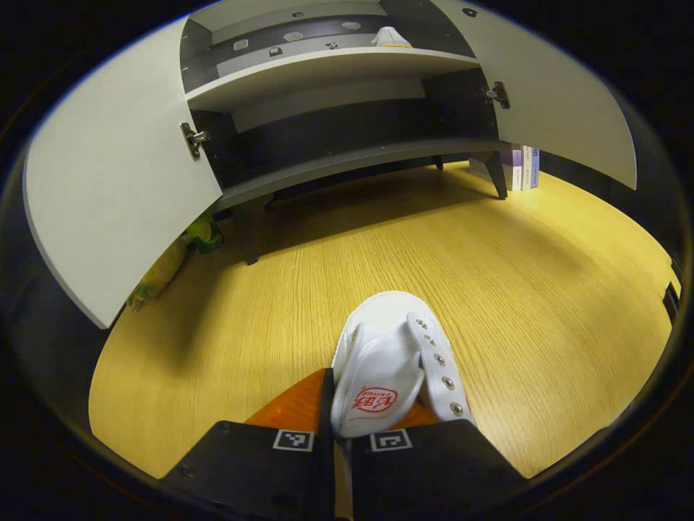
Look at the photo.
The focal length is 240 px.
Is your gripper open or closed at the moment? It is closed on the white shoe.
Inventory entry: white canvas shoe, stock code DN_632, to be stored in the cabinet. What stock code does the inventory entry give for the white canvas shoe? DN_632
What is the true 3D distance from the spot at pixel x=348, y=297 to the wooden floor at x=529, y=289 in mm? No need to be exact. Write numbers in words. Two hundred two millimetres.
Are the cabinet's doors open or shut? Wide open
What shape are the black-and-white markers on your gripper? The markers are square.
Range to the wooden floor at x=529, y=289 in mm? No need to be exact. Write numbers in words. One hundred eighty-eight millimetres.
